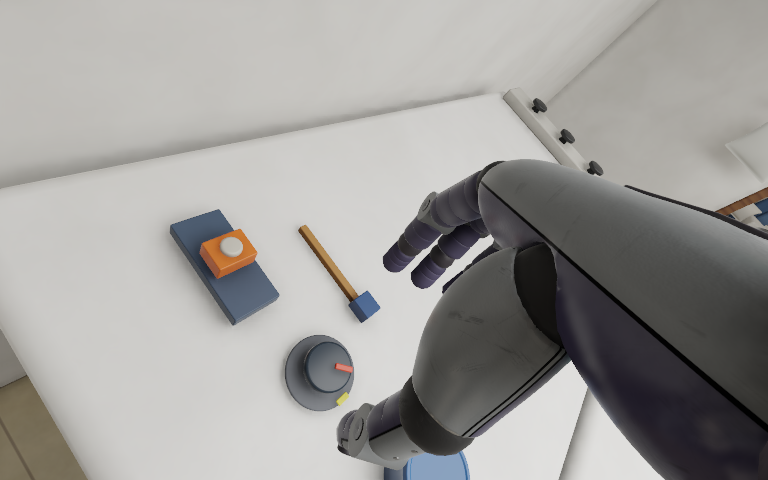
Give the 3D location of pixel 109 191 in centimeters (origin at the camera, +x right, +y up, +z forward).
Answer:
(-37.9, 6.7, 47.6)

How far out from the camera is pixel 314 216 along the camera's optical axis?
0.635 metres

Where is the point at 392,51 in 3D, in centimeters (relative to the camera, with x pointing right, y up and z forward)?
(2.1, 45.6, 83.3)

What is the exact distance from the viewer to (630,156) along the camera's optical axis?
9.279 ft

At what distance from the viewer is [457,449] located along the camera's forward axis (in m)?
0.096

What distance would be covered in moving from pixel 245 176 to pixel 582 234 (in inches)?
24.09

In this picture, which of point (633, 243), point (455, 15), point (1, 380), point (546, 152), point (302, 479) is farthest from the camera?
point (546, 152)

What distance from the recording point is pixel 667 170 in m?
2.714

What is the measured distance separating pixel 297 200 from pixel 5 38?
1.269ft

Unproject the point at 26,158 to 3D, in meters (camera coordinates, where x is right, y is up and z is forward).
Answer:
(-0.495, 0.113, 0.477)

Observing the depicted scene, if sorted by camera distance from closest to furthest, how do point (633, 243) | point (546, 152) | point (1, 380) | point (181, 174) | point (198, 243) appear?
point (633, 243), point (198, 243), point (181, 174), point (1, 380), point (546, 152)

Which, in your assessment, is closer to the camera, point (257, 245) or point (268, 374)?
point (268, 374)

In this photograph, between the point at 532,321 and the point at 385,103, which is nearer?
the point at 532,321

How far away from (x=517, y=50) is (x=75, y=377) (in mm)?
1639

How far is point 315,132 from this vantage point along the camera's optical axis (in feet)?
2.473

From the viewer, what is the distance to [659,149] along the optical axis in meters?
2.696

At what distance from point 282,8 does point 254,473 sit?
650 mm

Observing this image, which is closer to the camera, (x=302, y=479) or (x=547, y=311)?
(x=547, y=311)

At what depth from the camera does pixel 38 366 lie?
1.191 ft

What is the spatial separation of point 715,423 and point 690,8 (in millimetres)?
3432

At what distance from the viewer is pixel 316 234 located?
0.617 m

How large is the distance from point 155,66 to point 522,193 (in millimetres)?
579

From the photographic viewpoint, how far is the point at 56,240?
417 mm
